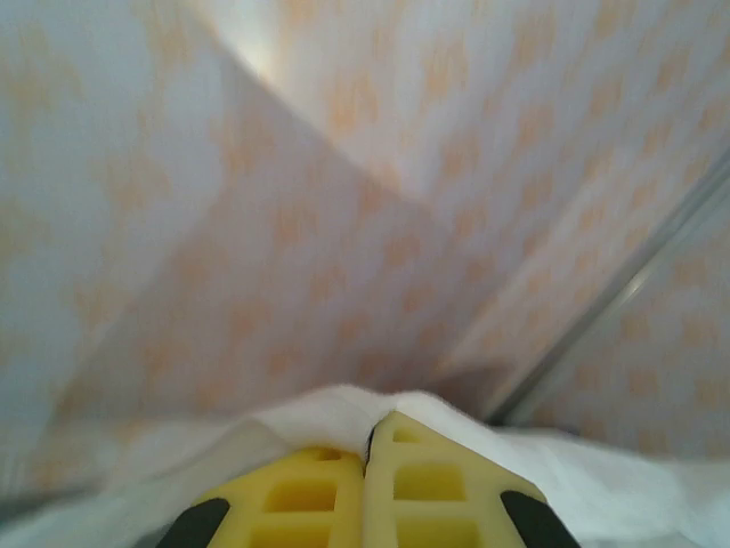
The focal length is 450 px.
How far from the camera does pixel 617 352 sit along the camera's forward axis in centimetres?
78.5

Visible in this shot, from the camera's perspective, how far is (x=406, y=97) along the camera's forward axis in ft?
1.31

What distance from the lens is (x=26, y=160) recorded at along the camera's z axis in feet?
1.02

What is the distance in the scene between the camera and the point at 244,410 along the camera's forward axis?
0.59 meters

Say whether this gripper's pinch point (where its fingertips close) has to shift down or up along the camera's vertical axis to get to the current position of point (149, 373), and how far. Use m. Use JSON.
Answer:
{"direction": "down", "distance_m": 0.072}

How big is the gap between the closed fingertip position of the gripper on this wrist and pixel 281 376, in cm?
50.2

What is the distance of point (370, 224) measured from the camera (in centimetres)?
47.6

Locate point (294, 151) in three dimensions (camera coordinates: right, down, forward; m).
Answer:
(-0.056, -0.107, 0.388)

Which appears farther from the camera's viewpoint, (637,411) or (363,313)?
(637,411)

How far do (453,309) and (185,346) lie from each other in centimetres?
36.2

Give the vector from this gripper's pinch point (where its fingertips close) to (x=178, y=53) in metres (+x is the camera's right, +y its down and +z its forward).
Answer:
(-0.126, -0.187, 0.213)

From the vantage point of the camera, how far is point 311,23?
1.078 ft

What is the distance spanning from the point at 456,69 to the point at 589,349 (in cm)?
63.0

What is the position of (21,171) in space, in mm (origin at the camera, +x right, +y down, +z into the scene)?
(-238, -73, 313)

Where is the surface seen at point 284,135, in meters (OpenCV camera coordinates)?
(-0.063, -0.117, 0.375)

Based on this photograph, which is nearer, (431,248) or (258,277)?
(258,277)

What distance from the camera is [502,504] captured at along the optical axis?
6.0 centimetres

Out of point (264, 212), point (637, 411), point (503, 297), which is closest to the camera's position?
point (264, 212)

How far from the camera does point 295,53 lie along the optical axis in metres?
0.34

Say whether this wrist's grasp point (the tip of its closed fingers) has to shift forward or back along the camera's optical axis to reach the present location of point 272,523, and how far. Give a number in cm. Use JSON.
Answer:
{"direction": "back", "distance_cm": 3.5}

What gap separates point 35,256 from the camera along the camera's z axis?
35.4 cm

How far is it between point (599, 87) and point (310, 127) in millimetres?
329

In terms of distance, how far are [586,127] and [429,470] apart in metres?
0.55

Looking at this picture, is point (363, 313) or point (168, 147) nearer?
point (168, 147)

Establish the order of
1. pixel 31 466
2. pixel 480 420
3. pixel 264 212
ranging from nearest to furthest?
pixel 264 212, pixel 31 466, pixel 480 420

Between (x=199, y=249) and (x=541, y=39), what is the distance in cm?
37.3

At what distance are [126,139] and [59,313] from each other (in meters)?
0.17
